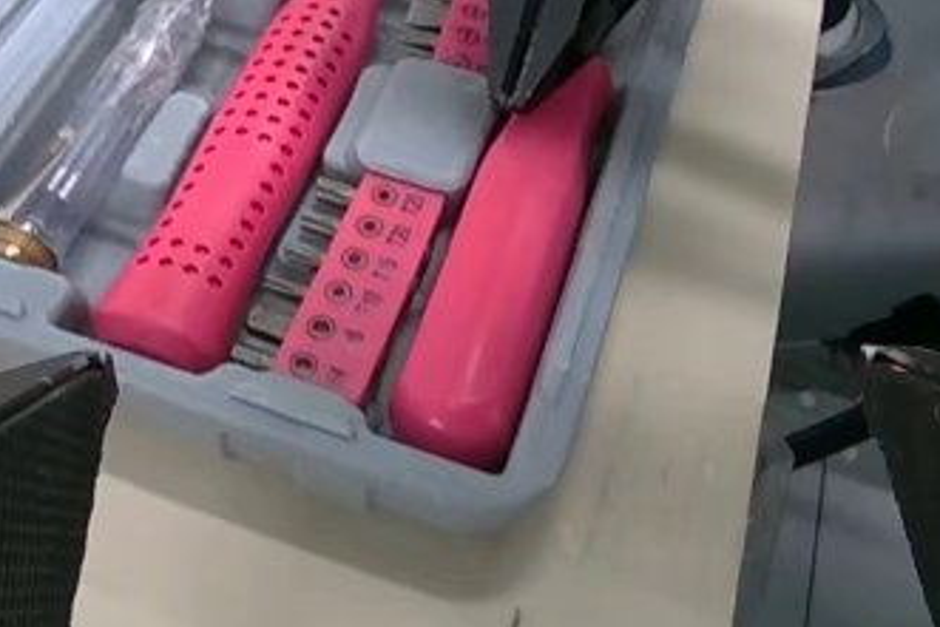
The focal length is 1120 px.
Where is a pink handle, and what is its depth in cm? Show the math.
Position in the image: (472, 361)
Edges: (454, 235), (567, 273)
Apparent size = sqrt((567 - 454)**2 + (273 - 235)**2) = 119 px
Real size ~ 2.1 cm
Depth = focal length * real size / apparent size = 1120 * 2.1 / 119 = 19.8 cm
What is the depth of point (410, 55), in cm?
23.6
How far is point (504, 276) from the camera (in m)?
0.192
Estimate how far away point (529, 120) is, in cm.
21.4
